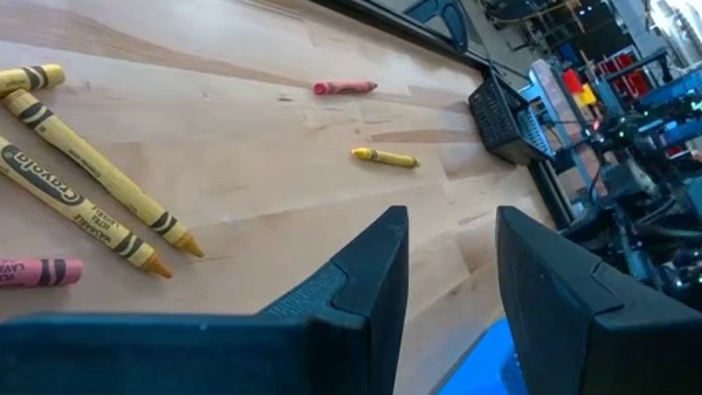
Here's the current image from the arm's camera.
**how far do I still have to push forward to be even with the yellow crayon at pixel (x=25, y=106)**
about 63 millimetres

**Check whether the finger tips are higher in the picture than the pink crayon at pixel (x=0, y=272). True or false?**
true

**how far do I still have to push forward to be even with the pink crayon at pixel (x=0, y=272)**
about 19 millimetres

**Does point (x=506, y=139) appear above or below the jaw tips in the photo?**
above

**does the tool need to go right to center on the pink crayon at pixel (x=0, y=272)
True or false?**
false

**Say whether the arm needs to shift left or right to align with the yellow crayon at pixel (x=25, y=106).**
left

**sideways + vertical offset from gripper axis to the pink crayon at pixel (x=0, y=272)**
left 140 millimetres, down 26 millimetres

